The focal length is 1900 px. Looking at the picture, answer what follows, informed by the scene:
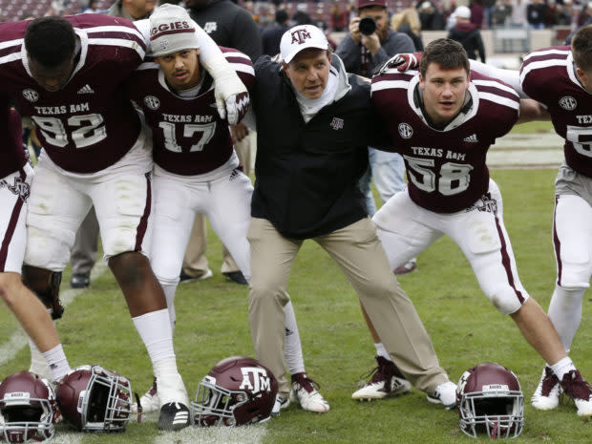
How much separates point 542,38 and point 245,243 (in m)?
41.1

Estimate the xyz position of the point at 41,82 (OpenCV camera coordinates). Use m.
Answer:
(-1.03, -0.57, 7.73)

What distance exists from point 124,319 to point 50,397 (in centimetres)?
387

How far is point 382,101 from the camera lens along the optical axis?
8037 millimetres

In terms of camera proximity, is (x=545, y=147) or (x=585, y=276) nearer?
(x=585, y=276)

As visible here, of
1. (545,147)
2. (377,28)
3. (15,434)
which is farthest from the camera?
(545,147)

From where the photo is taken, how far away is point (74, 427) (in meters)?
7.76

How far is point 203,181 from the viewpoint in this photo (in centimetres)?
855

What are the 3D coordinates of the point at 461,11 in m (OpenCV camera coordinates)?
(2.02, -2.56, 23.17)

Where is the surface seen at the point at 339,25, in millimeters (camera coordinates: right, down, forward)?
(1104, -4997, 48337)

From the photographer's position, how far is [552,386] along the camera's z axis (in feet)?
27.0

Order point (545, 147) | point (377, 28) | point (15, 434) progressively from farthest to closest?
point (545, 147)
point (377, 28)
point (15, 434)

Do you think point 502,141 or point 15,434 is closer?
point 15,434

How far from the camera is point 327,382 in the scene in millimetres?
9077

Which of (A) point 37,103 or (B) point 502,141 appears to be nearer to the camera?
(A) point 37,103

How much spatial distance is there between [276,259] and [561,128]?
139cm

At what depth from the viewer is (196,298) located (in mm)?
12255

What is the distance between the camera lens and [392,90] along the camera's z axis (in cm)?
803

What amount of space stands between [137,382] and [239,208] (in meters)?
1.12

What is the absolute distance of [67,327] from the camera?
36.1 ft

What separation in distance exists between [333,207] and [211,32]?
160 inches

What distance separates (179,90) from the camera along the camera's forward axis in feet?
26.6

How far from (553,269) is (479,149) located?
526 centimetres
